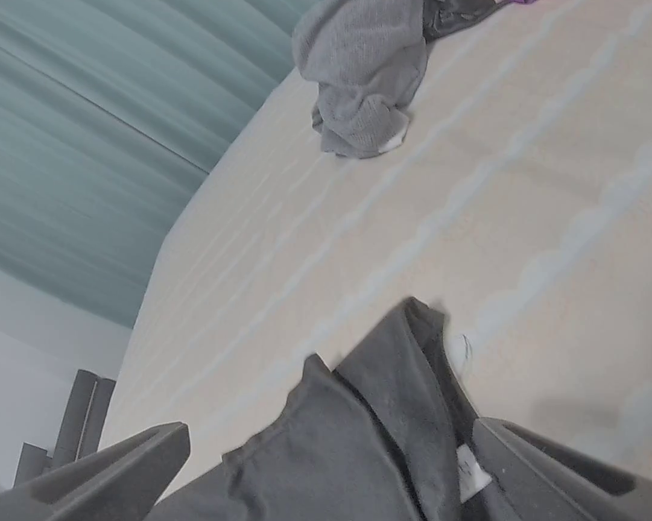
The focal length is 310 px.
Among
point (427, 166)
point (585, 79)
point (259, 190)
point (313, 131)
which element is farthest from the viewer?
point (259, 190)

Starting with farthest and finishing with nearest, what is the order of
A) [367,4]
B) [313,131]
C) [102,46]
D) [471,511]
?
[102,46] → [313,131] → [367,4] → [471,511]

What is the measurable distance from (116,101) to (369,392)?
67.29 inches

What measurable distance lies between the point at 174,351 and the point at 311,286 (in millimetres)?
376

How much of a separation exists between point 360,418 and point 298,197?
0.933 ft

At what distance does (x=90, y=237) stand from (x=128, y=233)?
269mm

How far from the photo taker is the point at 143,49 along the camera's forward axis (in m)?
1.123

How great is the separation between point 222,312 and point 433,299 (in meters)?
0.315

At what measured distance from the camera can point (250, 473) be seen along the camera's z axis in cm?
20.0

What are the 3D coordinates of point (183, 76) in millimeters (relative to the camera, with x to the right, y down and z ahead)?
(-649, -845, 1239)

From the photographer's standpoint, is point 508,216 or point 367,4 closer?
point 508,216

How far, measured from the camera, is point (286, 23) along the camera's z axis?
116.4 cm

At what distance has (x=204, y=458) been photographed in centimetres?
27.5

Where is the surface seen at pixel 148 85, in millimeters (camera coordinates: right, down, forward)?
(-825, -823, 1230)

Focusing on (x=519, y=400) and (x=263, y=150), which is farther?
(x=263, y=150)

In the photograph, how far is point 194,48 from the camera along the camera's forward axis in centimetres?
116.9

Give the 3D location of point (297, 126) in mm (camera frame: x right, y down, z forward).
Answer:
(-54, -251, 562)

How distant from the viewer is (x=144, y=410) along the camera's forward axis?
505 mm

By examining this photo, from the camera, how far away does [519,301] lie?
137 mm

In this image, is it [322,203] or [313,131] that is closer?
[322,203]

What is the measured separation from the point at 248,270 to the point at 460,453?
338 mm

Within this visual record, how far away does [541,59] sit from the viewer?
185mm

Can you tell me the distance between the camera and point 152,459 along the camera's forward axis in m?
0.066
